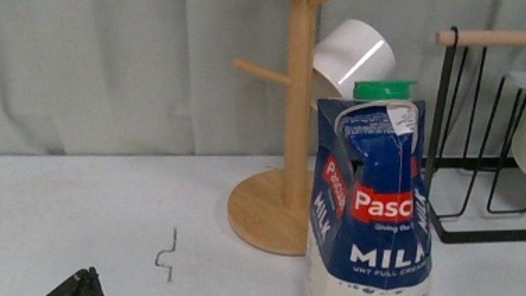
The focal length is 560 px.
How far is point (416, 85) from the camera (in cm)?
57.3
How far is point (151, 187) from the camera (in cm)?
58.1
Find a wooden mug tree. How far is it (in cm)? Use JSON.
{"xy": [269, 204], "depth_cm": 53.0}
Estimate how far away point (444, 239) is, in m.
0.508
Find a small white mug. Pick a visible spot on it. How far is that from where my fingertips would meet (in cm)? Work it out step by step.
Where the fingertips would meet: at (317, 275), depth ≈ 10.2 cm
Small white mug: at (353, 55), depth ≈ 47.0 cm
Forward = object depth - fingertip depth = 47.0 - 10.2 = 36.8 cm
Right of the fingertips ≈ 6.3 cm
Down from the fingertips ≈ -10.8 cm
Distance = √(forward² + right² + down²) = √(36.8² + 6.3² + (-10.8)²) = 38.9 cm
